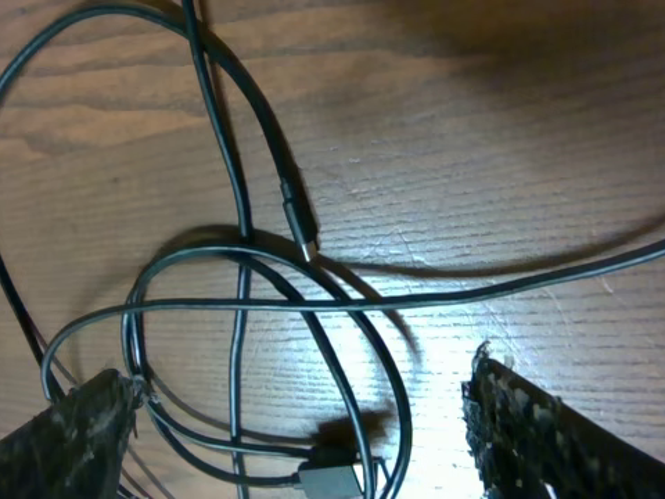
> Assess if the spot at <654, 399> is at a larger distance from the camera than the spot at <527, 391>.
Yep.
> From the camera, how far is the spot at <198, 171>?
About 186 millimeters.
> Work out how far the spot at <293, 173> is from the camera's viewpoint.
About 176 millimeters.
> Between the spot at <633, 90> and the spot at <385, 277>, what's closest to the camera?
The spot at <633, 90>.
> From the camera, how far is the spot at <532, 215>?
About 160 millimeters.
